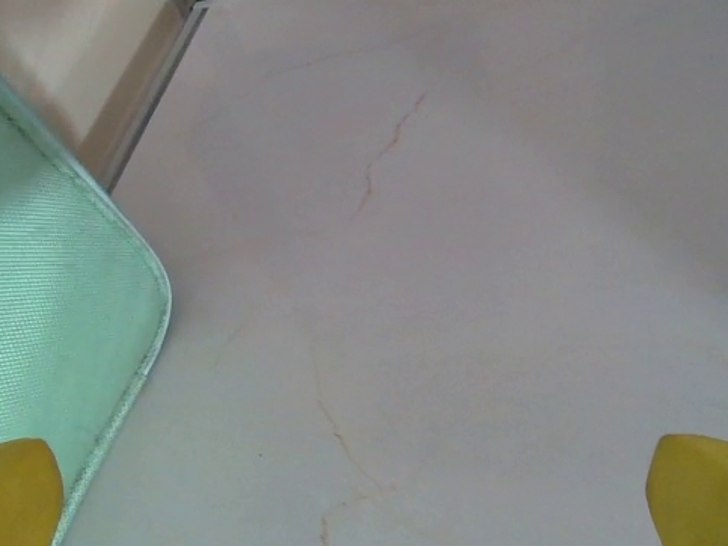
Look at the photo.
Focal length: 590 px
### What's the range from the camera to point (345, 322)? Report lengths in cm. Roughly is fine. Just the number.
28

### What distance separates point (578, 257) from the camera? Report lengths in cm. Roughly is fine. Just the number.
27

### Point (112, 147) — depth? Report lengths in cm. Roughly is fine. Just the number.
44

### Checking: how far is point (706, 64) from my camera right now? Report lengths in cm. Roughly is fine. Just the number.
32

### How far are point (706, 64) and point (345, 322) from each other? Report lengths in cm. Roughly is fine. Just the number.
24

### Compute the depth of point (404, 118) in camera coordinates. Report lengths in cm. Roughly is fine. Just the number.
35

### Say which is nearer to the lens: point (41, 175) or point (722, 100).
point (41, 175)

